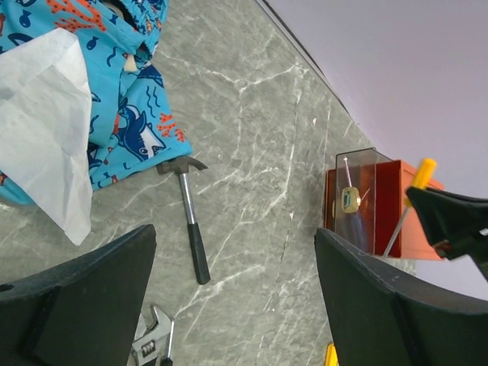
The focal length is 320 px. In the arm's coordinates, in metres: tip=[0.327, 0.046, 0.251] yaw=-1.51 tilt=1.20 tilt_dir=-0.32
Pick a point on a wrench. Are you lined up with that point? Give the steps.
Wrench: pixel (149, 344)
Going straight down, the gripper lands at: (81, 238)
Offset right in the picture ≈ 0.079 m
Offset up in the picture ≈ -0.116 m
Picture right, in the arm's axes = (cos(yaw), sin(yaw)) = (cos(-1.51), sin(-1.51)) = (0.061, -0.998)
Picture up, in the arm's axes = (-sin(yaw), cos(yaw)) = (0.998, 0.061)
Move = offset right * picture right + offset up * picture up = 0.079 * (0.061, -0.998) + (-0.116) * (0.998, 0.061) = (-0.111, -0.086) m
New position = tip + move = (0.327, 0.046) + (-0.111, -0.086) = (0.216, -0.040) m
Distance to move = sqrt((-0.111)^2 + (-0.086)^2) = 0.140 m
Lined up (within 0.02 m)? 0.140 >= 0.02, so no
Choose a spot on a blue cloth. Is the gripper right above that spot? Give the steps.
Blue cloth: pixel (126, 121)
Going straight down, the gripper lands at: (81, 238)
Offset right in the picture ≈ 0.027 m
Offset up in the picture ≈ 0.126 m
Picture right, in the arm's axes = (cos(yaw), sin(yaw)) = (cos(-1.51), sin(-1.51)) = (0.061, -0.998)
Picture up, in the arm's axes = (-sin(yaw), cos(yaw)) = (0.998, 0.061)
Move = offset right * picture right + offset up * picture up = 0.027 * (0.061, -0.998) + 0.126 * (0.998, 0.061) = (0.127, -0.019) m
New position = tip + move = (0.327, 0.046) + (0.127, -0.019) = (0.454, 0.027) m
Distance to move = sqrt(0.127^2 + (-0.019)^2) = 0.128 m
Lined up (within 0.02 m)? 0.128 >= 0.02, so no
